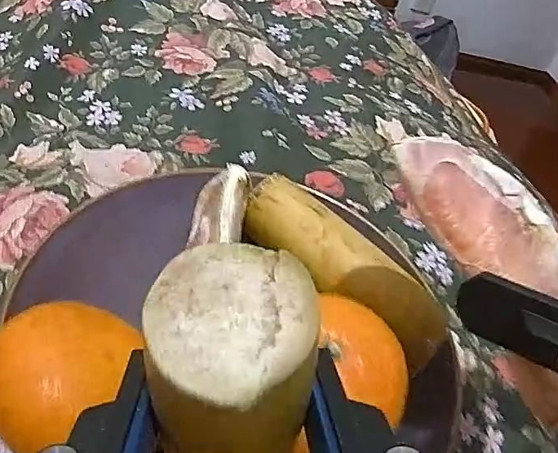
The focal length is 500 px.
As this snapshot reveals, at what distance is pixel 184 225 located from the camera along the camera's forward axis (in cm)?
23.6

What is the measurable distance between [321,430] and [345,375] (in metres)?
0.069

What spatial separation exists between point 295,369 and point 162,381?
23 millimetres

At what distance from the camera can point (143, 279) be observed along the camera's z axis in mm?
215

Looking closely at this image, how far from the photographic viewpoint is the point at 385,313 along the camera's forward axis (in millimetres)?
196

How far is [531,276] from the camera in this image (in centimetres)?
14.2

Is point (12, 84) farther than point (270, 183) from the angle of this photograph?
Yes

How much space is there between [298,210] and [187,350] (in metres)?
0.144

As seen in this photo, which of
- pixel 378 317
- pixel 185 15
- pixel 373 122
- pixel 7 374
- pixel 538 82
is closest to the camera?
pixel 7 374

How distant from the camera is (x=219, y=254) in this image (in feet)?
0.314

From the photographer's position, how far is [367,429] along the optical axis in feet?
0.286

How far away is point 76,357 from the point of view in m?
0.137

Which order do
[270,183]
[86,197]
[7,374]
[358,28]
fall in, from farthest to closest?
[358,28] > [86,197] > [270,183] > [7,374]

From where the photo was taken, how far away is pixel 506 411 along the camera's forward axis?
22.1cm

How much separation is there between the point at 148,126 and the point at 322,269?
0.174m

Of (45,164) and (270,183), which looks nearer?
(270,183)

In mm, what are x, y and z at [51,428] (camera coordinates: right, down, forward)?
(-64, 58, 125)

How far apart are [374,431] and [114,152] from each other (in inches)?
10.31

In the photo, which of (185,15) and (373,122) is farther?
(185,15)

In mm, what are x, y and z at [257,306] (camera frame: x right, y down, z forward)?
(-4, 14, 87)

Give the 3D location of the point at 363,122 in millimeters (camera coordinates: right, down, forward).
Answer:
(65, -79, 373)

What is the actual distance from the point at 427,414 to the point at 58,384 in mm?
153

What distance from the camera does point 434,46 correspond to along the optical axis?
4.648 feet
